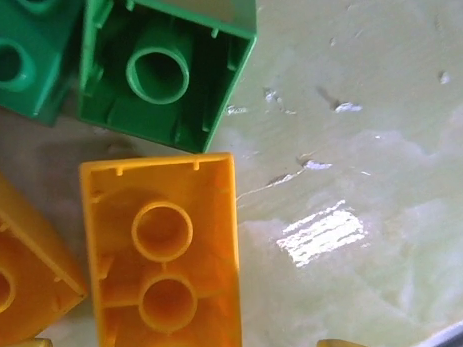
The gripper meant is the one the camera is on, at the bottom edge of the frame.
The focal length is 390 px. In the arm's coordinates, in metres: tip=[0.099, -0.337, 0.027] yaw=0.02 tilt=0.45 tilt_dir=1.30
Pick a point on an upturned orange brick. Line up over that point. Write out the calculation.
Upturned orange brick: pixel (164, 298)
Going straight down, the gripper lands at: (183, 334)
Gap right in the picture ≈ -0.005 m
Gap up in the picture ≈ 0.010 m
Picture right, in the arm's axes = (cos(yaw), sin(yaw)) = (cos(0.02), sin(0.02)) = (1.000, 0.020)
Picture up, in the arm's axes = (-sin(yaw), cos(yaw)) = (-0.020, 1.000)
Move = gap right × picture right + gap up × picture up = -0.005 × (1.000, 0.020) + 0.010 × (-0.020, 1.000) = (-0.005, 0.010) m
Goal = tip + move = (0.099, -0.337) + (-0.005, 0.010) = (0.094, -0.327) m
Distance to move = √((-0.005)² + 0.010²) = 0.011 m
Lined up already (within 0.02 m)? 0.011 < 0.02, so yes
